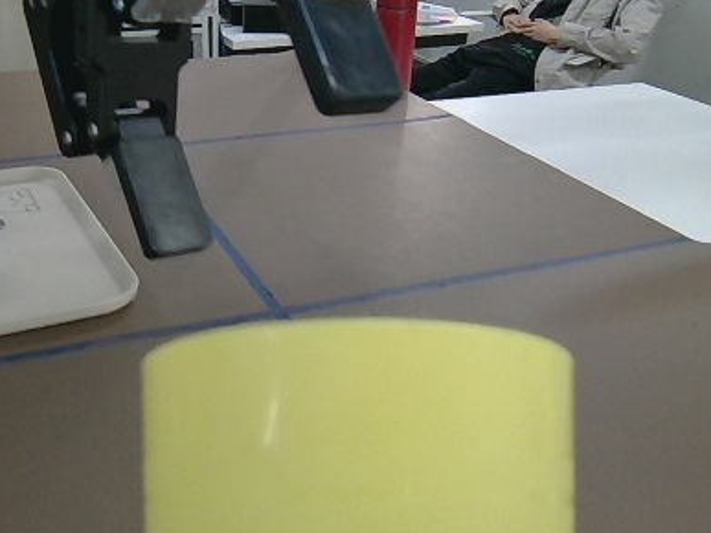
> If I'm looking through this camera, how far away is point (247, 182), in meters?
Roughly 0.860 m.
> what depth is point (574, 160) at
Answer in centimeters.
Roughly 130.0 cm.
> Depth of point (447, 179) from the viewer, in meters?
Roughly 0.902 m.
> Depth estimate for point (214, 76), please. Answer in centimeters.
Roughly 124.2 cm.
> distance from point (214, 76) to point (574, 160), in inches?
Roughly 21.6 in.
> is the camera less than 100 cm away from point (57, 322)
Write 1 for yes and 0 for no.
1
